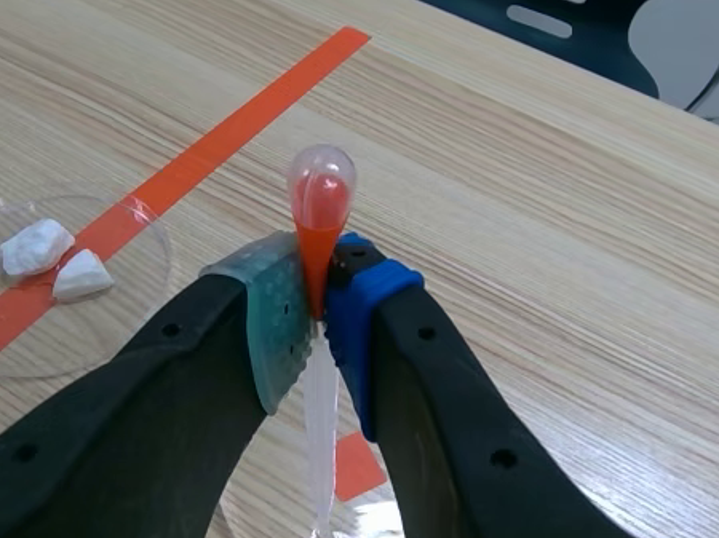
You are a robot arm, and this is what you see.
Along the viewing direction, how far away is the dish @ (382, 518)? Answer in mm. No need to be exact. About 214 mm
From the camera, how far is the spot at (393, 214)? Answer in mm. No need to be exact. About 300 mm
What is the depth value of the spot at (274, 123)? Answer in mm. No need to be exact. About 329 mm
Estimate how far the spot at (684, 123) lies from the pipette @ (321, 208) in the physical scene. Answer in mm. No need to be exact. About 344 mm
